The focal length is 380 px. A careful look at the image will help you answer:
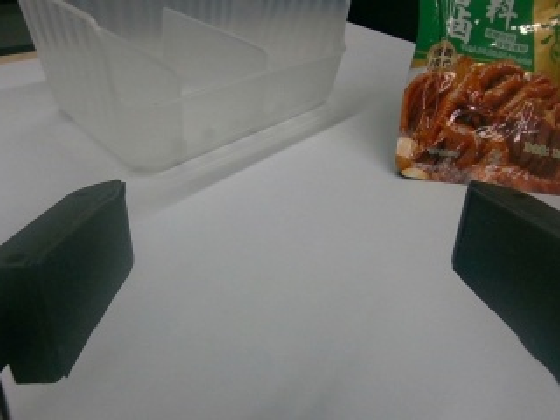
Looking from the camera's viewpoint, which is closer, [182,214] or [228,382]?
[228,382]

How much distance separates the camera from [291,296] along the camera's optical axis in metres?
0.19

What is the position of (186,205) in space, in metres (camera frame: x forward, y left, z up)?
(0.229, 0.057, 0.003)

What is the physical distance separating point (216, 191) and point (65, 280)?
7.10 inches

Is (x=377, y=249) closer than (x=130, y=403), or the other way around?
(x=130, y=403)

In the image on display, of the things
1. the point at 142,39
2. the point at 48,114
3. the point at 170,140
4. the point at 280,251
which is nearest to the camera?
the point at 280,251

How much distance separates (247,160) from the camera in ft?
0.91

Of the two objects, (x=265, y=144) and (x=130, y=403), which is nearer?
(x=130, y=403)

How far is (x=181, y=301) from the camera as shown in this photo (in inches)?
6.91

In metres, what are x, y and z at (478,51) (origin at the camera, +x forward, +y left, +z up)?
(0.298, -0.154, 0.123)

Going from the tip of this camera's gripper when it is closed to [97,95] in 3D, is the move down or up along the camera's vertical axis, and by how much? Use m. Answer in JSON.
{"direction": "up", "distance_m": 0.068}

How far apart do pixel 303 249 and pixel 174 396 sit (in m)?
0.10

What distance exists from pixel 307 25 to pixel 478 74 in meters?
0.16

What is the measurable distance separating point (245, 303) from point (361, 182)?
0.14 meters

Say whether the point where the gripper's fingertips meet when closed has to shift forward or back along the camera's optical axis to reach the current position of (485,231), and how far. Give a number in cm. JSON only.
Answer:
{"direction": "back", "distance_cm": 3.0}

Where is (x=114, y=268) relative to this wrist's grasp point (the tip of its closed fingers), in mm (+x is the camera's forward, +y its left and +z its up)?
(-25, 38, -17)

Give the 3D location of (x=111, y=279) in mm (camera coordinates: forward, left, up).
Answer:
(82, 37, -15)

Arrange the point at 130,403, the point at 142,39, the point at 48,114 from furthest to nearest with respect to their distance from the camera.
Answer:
the point at 142,39, the point at 48,114, the point at 130,403

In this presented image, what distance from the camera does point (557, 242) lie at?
63 mm

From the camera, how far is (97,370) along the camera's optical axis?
145 mm

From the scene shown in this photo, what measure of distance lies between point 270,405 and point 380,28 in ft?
2.31

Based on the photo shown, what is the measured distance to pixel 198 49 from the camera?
13.41 inches

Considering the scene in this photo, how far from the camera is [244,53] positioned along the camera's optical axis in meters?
0.31

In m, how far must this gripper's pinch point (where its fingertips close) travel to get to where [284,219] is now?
0.12

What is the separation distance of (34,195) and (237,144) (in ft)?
0.46

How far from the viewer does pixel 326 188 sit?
264 mm

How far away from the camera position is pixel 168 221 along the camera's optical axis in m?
0.22
